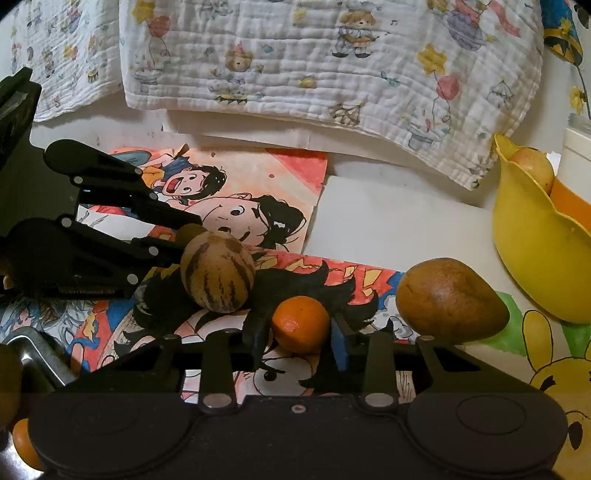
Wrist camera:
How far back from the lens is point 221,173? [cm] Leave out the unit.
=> 31.7
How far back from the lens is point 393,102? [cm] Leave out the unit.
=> 22.8
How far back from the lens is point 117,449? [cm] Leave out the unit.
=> 3.3
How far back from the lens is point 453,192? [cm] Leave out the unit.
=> 29.0
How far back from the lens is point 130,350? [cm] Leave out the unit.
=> 14.8
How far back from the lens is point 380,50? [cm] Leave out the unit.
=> 19.9
